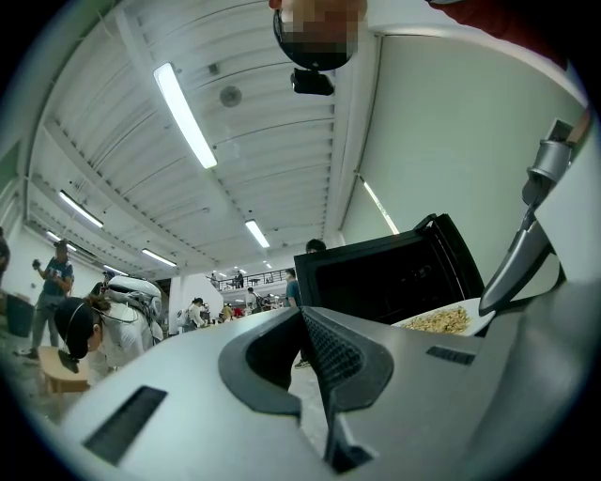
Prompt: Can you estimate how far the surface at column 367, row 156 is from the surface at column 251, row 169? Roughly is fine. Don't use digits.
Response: One hundred ninety-one centimetres.

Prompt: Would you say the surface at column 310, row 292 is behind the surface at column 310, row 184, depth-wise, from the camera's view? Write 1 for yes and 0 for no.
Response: 0

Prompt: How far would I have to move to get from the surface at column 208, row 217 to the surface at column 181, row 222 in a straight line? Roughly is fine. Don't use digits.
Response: Eighty-four centimetres.

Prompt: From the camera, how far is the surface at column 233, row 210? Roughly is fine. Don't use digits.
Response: Three hundred three centimetres.

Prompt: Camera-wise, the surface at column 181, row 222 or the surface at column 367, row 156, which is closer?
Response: The surface at column 367, row 156.

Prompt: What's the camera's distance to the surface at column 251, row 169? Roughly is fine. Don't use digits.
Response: Two hundred twenty-one centimetres.

